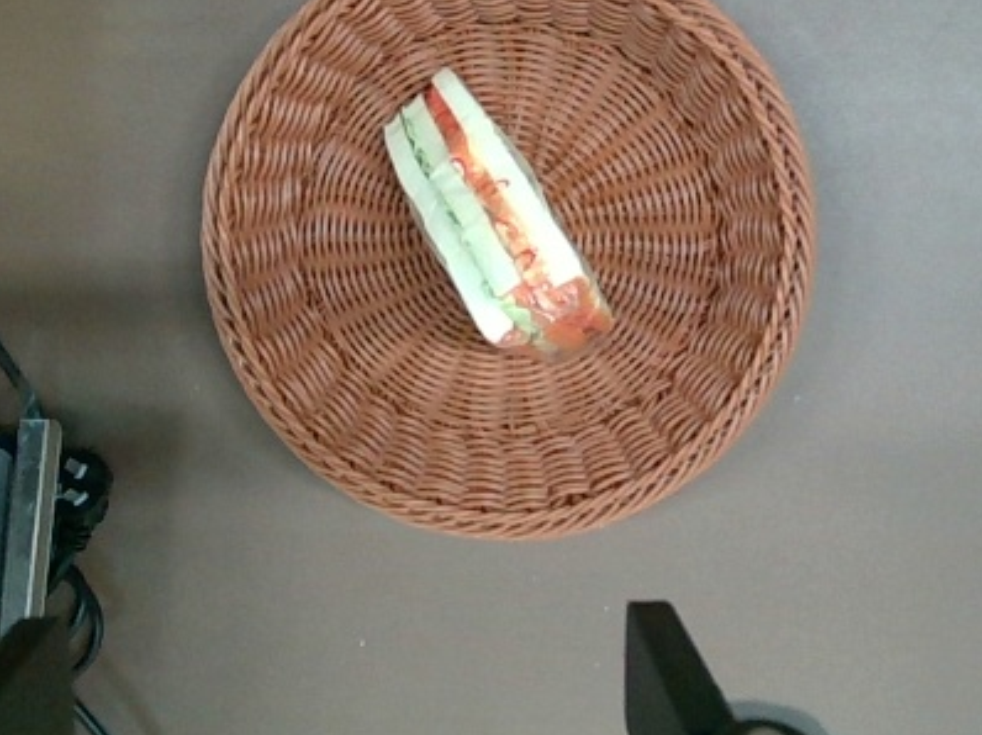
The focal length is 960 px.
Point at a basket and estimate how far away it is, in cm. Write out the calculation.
Position in the image: (287, 321)
Opposite edges: (201, 234), (815, 234)
Span in the image = 815 − 201 = 614 px
Actual span ≈ 29.4 cm
Depth = focal length × actual span / span in the image = 960 × 29.4 / 614 = 46.0 cm
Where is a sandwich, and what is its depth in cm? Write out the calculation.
Position in the image: (489, 210)
Opposite edges: (435, 253), (541, 190)
Span in the image = √((541 − 435)² + (253 − 190)²) = 123 px
Actual span ≈ 5.4 cm
Depth = focal length × actual span / span in the image = 960 × 5.4 / 123 = 42.1 cm
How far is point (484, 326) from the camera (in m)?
0.390
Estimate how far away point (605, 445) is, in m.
0.494
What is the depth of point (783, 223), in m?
0.448
